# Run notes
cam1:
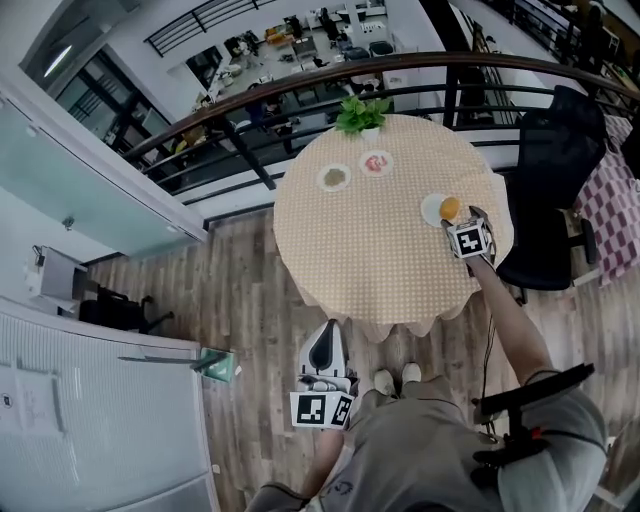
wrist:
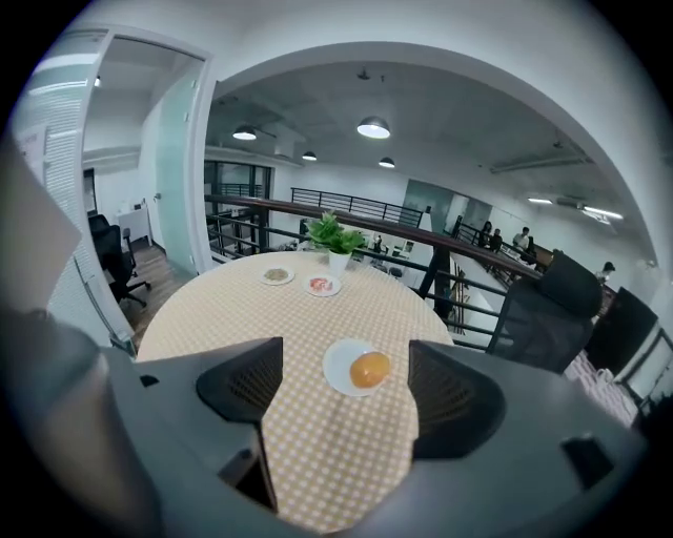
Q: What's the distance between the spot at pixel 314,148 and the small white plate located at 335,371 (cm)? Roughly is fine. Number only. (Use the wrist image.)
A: 763
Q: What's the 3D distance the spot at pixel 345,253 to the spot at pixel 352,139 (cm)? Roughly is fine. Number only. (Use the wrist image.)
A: 651
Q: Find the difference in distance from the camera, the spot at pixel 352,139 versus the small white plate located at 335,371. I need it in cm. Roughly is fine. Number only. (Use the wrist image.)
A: 478
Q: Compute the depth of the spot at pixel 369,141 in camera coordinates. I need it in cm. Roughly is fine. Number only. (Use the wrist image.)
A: 497
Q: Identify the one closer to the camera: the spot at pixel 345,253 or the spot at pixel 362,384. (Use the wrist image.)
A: spot at pixel 362,384
